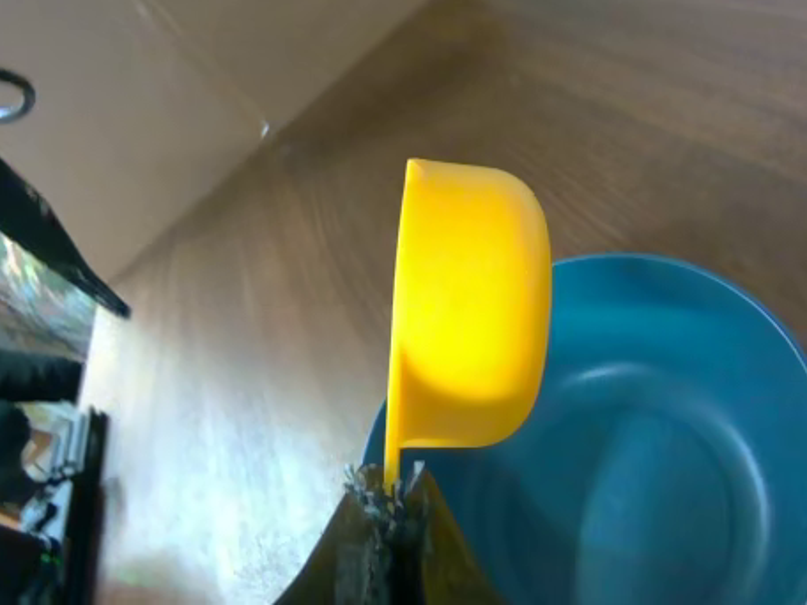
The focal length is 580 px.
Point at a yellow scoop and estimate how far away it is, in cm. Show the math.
Position in the image: (471, 259)
Edge pixels: (463, 445), (479, 168)
Apparent size = √((479 − 463)² + (445 − 168)²) = 277 px
True size ≈ 5.5 cm
Depth = focal length × true size / apparent size = 580 × 5.5 / 277 = 11.5 cm
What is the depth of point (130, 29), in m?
0.79
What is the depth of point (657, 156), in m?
0.40
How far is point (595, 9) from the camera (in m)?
0.58
